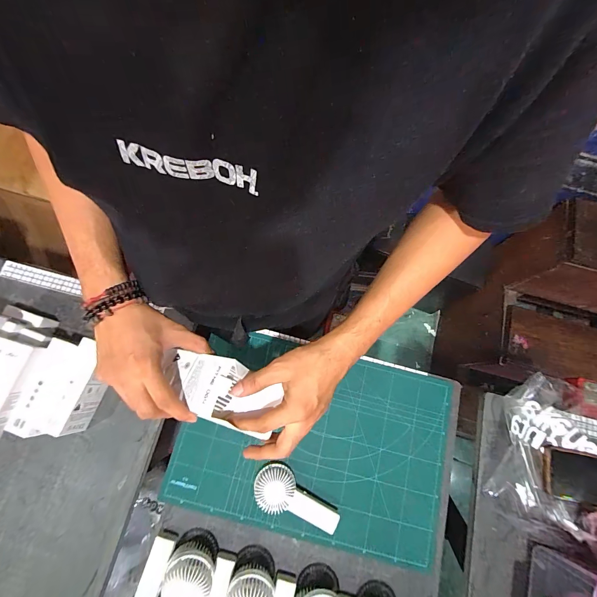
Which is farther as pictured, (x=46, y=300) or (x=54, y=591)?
(x=46, y=300)

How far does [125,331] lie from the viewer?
1.117 ft

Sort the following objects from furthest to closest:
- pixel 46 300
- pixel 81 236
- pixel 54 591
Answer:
pixel 46 300, pixel 54 591, pixel 81 236

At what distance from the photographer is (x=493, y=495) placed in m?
0.52

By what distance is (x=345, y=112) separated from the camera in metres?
0.27

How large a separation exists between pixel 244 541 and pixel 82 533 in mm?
255

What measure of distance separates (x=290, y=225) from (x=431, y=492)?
0.50 m

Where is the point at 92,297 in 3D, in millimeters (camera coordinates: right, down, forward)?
(-227, -1, 343)

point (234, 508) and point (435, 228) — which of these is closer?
point (435, 228)

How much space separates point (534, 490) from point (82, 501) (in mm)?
751

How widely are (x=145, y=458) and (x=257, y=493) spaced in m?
0.20

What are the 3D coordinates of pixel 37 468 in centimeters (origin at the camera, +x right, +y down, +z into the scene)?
(-42.8, 28.0, 50.8)

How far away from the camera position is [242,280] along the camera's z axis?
35.5 centimetres

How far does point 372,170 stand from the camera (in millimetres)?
269

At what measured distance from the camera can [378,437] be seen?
0.54 m

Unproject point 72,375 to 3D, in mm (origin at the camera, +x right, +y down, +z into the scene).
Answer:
(-352, 120, 483)

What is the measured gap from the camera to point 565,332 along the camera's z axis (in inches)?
40.56

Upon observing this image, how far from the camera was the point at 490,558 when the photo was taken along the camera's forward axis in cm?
50.0

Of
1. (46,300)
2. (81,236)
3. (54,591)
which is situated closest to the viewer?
(81,236)

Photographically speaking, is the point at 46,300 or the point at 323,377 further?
the point at 46,300

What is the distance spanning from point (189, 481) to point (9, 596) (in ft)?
0.98

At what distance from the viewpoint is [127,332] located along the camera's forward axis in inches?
13.39

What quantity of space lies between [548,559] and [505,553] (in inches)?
2.22
